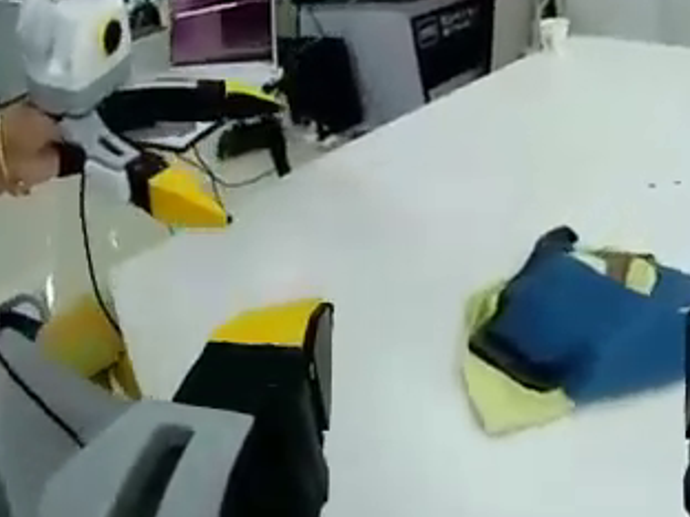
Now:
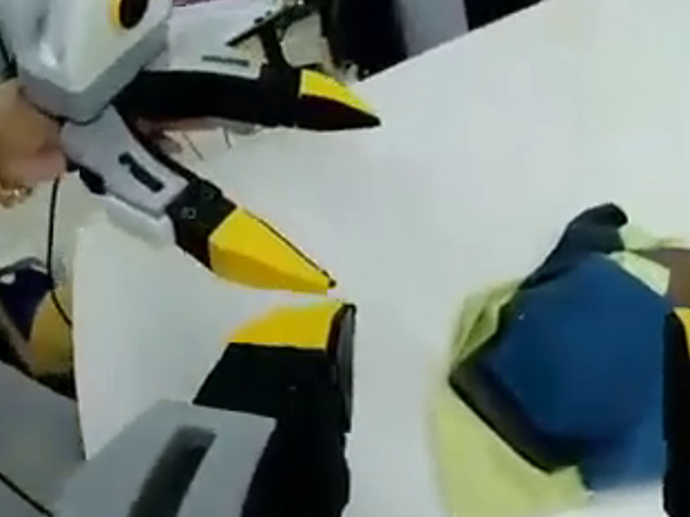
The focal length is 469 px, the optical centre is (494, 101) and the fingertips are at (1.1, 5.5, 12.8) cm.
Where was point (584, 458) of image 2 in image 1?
[566, 379]
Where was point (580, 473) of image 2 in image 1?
[565, 391]
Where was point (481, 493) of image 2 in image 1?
[501, 412]
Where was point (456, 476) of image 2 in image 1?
[483, 403]
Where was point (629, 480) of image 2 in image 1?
[597, 392]
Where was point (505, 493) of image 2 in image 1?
[517, 409]
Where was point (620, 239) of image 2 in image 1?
[572, 247]
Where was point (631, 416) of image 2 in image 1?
[592, 344]
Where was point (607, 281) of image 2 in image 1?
[566, 266]
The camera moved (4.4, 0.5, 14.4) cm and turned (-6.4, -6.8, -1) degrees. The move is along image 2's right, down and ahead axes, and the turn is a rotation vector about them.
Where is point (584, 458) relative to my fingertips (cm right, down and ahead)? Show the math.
Match in image 1: (566, 379)
Lens distortion: too large to triangulate
Estimated depth ≈ 16.9 cm
Right of the camera ≈ 4.2 cm
Down from the camera ≈ 16.7 cm
From the fingertips = (right, down, depth) − fingertips = (4.2, 16.7, 16.9) − (1.1, 5.5, 12.8) = (3.1, 11.2, 4.1) cm
Between the fingers? no
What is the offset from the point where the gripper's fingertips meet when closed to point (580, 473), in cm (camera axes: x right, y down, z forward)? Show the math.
Match in image 1: (565, 391)
Lens distortion: too large to triangulate
Estimated depth ≈ 16.9 cm
Right of the camera ≈ 4.1 cm
Down from the camera ≈ 17.8 cm
From the fingertips = (right, down, depth) − fingertips = (4.1, 17.8, 16.9) − (1.1, 5.5, 12.8) = (3.0, 12.3, 4.1) cm
Between the fingers? no
